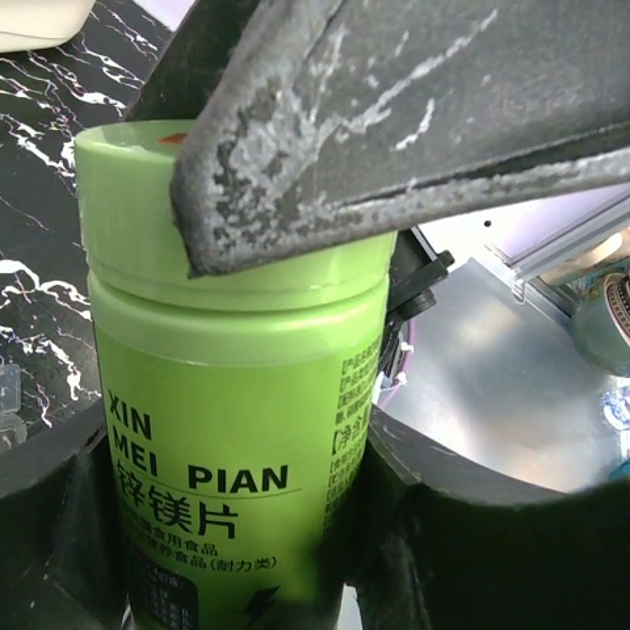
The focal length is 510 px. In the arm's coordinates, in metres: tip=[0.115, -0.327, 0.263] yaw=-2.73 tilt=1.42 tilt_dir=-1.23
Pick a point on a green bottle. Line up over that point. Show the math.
Green bottle: pixel (236, 377)
Spot straight below the gripper: (71, 517)
Offset right in the image ≈ -0.032 m (as if seen from straight overhead; perspective puts the point's pixel right of the landing spot)
Offset up in the image ≈ -0.030 m (as if seen from straight overhead; perspective puts the point's pixel above the landing spot)
Image right, in the arm's axes = (cos(yaw), sin(yaw)) = (cos(-2.73), sin(-2.73)) = (-0.916, -0.400)
Image up, in the arm's axes = (-sin(yaw), cos(yaw)) = (0.400, -0.916)
Move = offset right * image right + offset up * image up = -0.032 * (-0.916, -0.400) + (-0.030) * (0.400, -0.916) = (0.017, 0.040) m
Target = tip + move = (0.115, -0.327) + (0.017, 0.040) = (0.132, -0.287) m
Length of the move = sqrt(0.017^2 + 0.040^2) = 0.043 m
Already lined up (within 0.02 m)? 0.043 >= 0.02, so no
